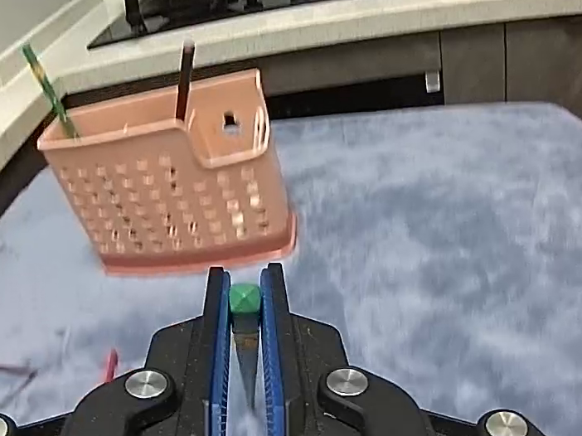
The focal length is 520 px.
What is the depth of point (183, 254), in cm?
43.9
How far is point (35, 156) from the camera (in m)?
0.804
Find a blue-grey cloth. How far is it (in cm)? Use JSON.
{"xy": [485, 259], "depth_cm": 35.4}
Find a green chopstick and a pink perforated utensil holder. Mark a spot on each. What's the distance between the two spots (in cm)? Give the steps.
Green chopstick: pixel (61, 118), depth ≈ 43.7 cm
Pink perforated utensil holder: pixel (162, 196), depth ≈ 40.6 cm
Difference across the image ≈ 11.8 cm
Depth difference = 43.7 − 40.6 = 3.1 cm
Total distance = √(difference across the image² + depth difference²) = √(11.8² + 3.1²) = 12.2 cm
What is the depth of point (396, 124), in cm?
57.0
